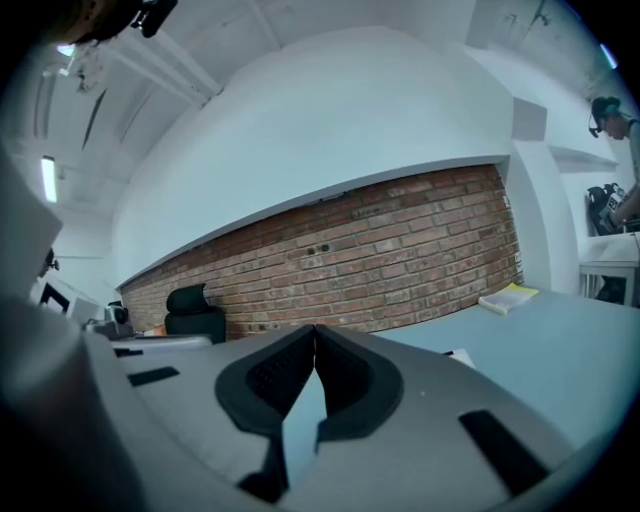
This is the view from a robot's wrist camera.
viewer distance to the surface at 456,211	56.4 centimeters
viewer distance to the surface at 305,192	60.0 centimeters
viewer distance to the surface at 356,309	68.3 centimeters
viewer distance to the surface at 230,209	70.0 centimeters
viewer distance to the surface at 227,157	71.7 centimeters
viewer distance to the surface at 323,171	58.0 centimeters
